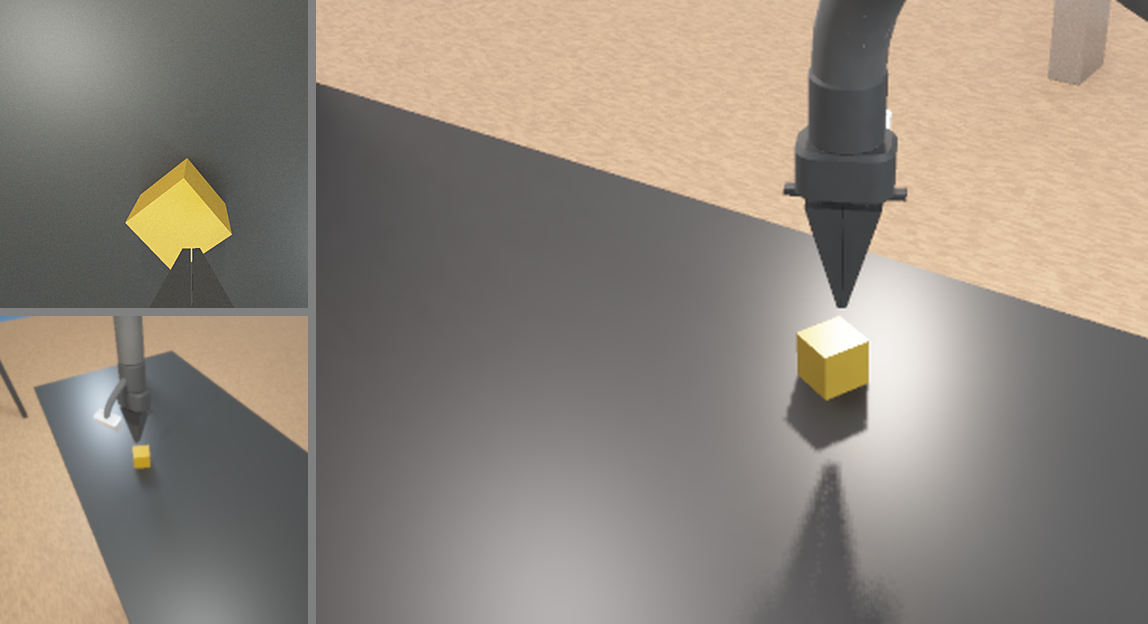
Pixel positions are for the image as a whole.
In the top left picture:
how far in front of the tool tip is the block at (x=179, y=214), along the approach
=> Measured along the approach axis, the fingertips are short of the block at (x=179, y=214) by 31mm.
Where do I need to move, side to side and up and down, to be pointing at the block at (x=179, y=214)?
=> Aligning the claw with the block at (x=179, y=214) in the tool frame takes 6mm to the left and 5mm up.
